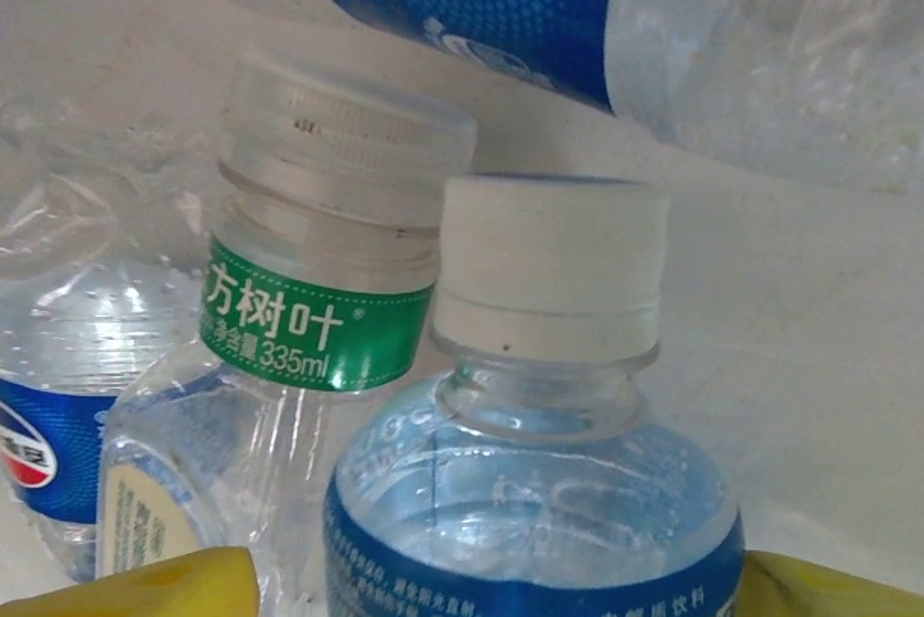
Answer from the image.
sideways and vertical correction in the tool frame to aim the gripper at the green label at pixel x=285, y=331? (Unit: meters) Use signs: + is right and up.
-0.032, 0.035
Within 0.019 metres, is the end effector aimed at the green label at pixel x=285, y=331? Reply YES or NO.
NO
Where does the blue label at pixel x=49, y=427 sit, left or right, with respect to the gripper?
left
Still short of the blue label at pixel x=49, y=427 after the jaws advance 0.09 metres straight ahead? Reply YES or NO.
NO
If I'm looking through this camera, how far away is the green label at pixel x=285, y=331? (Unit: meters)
0.092
